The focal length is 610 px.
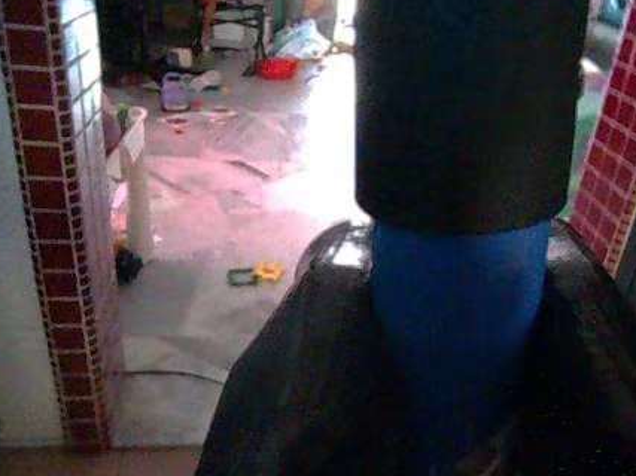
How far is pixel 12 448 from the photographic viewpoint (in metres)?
1.122

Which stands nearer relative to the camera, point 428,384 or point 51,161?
point 428,384

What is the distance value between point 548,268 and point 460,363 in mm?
17

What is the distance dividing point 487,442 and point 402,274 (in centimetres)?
2.7

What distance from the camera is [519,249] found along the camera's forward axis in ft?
0.202

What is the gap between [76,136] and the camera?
0.854 metres

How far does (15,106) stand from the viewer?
0.813m

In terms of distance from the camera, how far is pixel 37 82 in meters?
0.797

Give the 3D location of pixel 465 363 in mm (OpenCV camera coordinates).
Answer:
(17, 14, 68)

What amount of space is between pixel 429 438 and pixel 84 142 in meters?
0.907

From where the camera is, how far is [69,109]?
826mm

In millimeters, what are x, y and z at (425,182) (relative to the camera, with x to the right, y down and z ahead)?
(11, -6, 61)

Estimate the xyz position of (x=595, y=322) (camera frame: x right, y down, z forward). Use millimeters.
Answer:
(31, 9, 65)

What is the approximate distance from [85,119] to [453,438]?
36.13 inches

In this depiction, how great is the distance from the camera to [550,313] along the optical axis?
0.068m

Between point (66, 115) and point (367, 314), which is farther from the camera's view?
point (66, 115)

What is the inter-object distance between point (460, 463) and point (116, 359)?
118.3 cm

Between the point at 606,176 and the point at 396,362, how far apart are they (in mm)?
1175

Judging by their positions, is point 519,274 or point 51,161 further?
point 51,161

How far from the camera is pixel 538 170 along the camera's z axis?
60 mm

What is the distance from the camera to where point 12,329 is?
998mm
